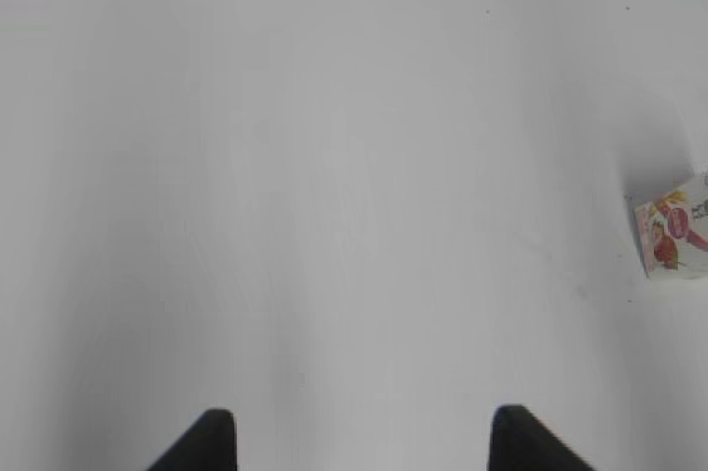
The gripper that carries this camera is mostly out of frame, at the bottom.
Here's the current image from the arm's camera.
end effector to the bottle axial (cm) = 25.8
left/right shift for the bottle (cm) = right 20.1
